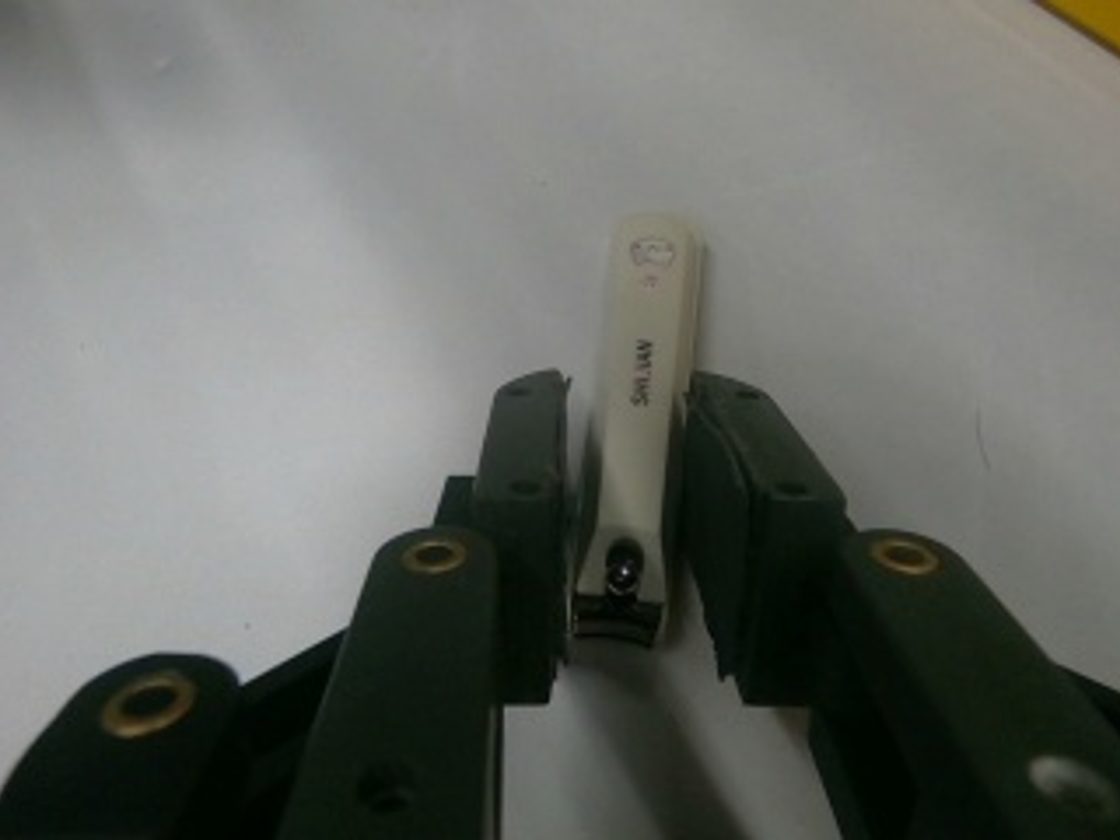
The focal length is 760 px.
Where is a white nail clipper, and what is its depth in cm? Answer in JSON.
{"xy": [631, 456], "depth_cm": 9.3}
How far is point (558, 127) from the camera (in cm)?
14.6
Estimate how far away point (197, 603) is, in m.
0.104
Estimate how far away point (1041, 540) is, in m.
0.107
